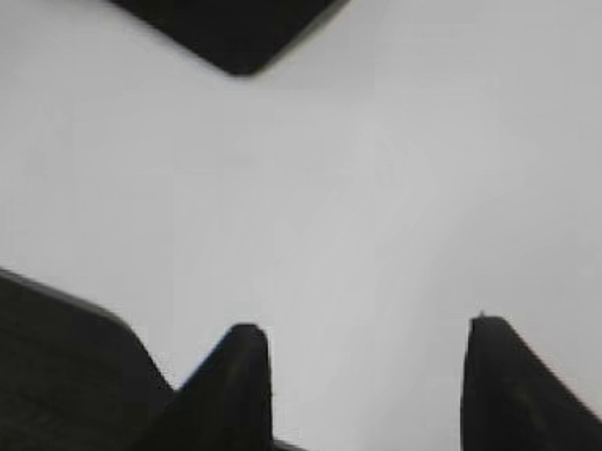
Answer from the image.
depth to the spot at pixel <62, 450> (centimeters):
116
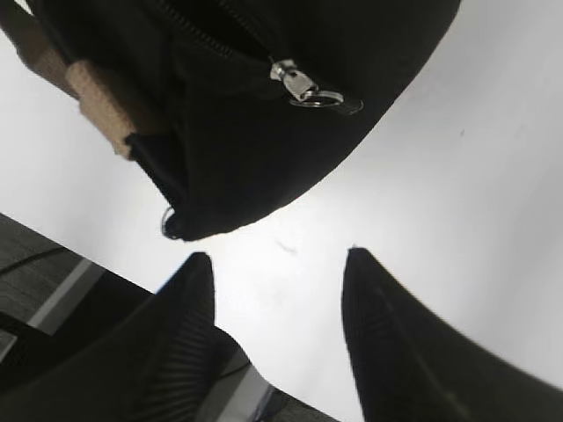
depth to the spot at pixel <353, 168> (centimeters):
30
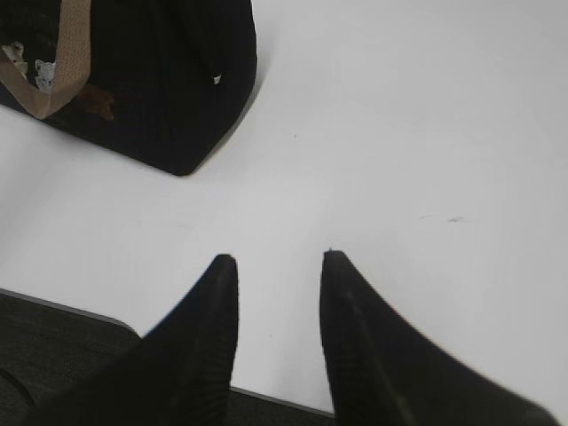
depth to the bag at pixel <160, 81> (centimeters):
34
